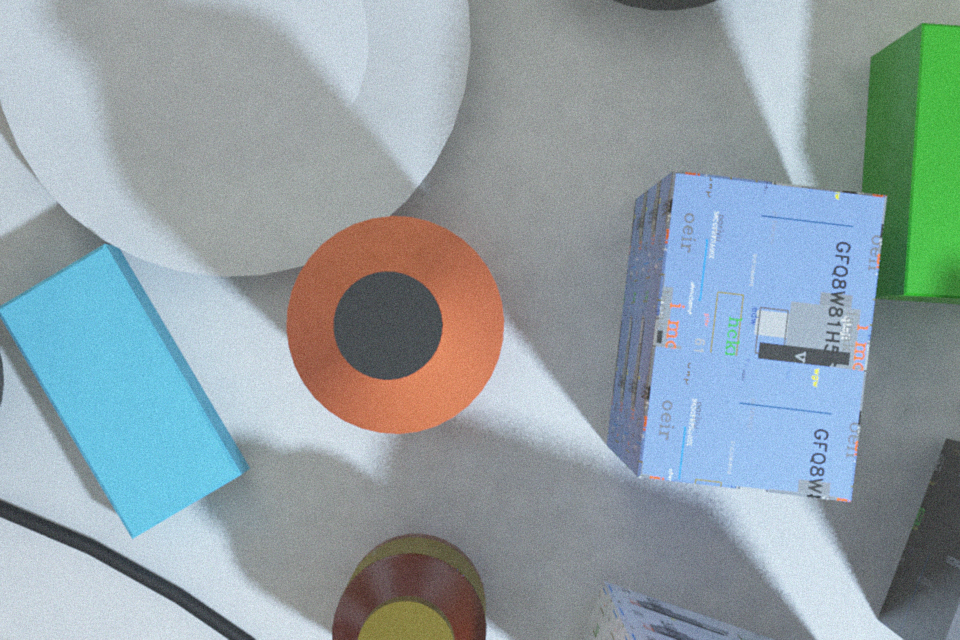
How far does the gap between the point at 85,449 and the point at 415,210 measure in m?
0.143

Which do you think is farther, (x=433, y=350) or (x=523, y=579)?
(x=523, y=579)

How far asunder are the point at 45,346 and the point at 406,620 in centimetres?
17.1

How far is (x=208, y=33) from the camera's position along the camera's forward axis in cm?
78.3

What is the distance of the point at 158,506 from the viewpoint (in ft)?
2.479

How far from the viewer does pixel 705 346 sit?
0.631 metres

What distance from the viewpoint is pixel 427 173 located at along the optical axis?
768 mm

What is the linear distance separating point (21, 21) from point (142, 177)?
0.224 feet

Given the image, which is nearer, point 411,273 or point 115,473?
point 411,273

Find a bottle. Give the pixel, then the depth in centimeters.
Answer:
[395, 324], 60.7 centimeters

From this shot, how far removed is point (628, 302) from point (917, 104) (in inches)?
4.88

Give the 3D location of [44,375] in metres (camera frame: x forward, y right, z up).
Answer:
(0.755, -0.149, -0.019)

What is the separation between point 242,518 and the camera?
2.582 ft

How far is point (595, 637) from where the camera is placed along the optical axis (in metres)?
0.744

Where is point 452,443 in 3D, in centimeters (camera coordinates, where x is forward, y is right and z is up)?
(78.7, -1.0, -4.4)

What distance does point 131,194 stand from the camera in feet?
2.541

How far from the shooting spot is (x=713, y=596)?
787 millimetres

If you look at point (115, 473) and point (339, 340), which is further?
point (115, 473)
